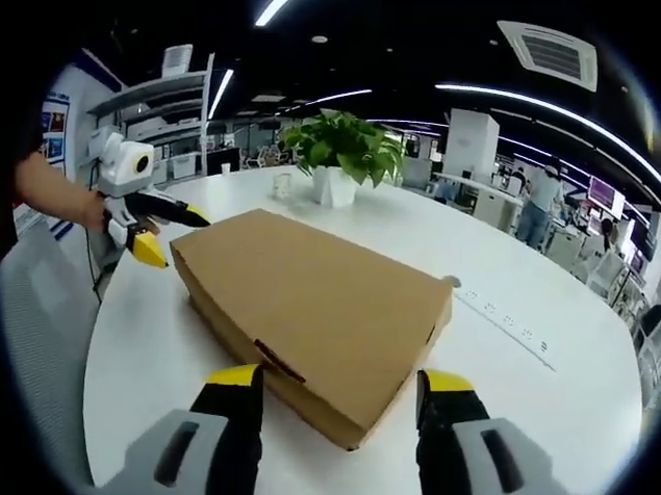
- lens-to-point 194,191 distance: 91 cm
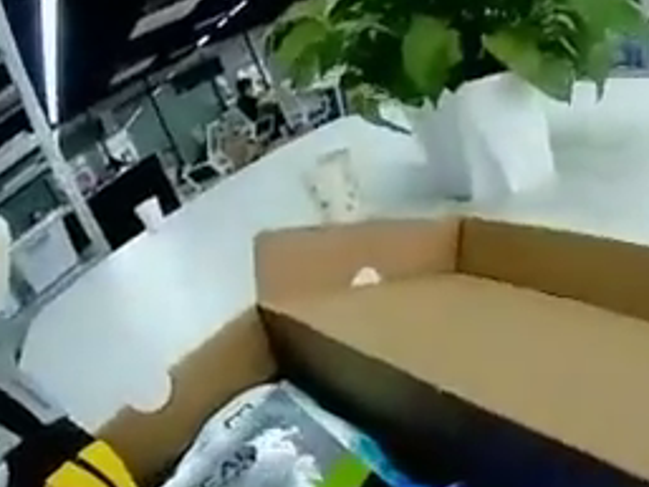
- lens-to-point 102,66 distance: 595 cm
